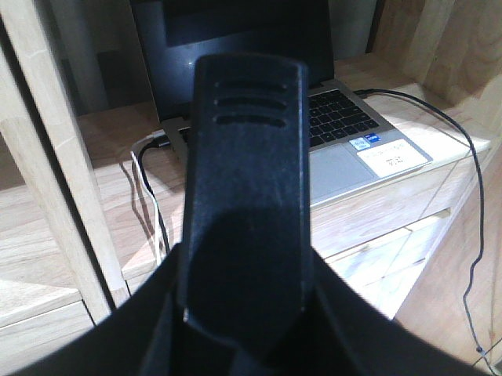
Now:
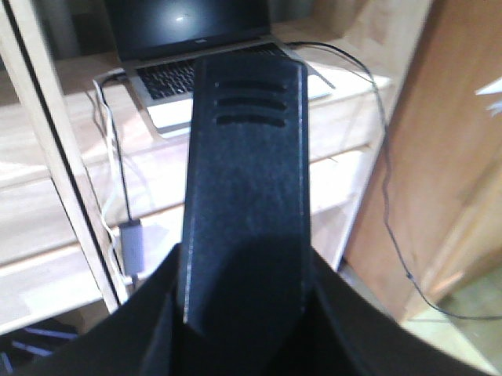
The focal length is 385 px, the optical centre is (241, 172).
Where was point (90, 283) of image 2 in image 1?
out of view
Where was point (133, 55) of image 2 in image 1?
[175, 111]
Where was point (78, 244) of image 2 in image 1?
hidden
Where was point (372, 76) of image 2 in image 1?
[469, 138]
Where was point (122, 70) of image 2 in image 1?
[163, 132]
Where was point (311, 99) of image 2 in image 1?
[401, 172]
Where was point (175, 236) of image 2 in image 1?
hidden
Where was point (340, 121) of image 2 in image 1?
[426, 190]
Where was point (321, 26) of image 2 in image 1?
[388, 65]
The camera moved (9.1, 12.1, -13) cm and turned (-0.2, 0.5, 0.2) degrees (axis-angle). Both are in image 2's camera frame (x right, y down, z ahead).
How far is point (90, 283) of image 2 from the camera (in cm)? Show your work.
Match in image 1: out of view, so can't triangulate
Depth ~ 69.9 cm
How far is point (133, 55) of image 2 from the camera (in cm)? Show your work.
Match in image 1: (175, 111)
Lens distortion: small
Without the rotation = (175, 111) rotated by (0.2, -0.5, -0.2) degrees = (171, 110)
Shift in y = 110 - 55 = 55 px
Pixels from centre = 110 - 172 = -62 px
Depth = (focal length * move down - pixels from centre * move ahead) / shift = (385 * 12.1 - (-62) * (-13)) / 55 = (4658.5 - 806) / 55 = 3852.5 / 55 = 70.0 cm
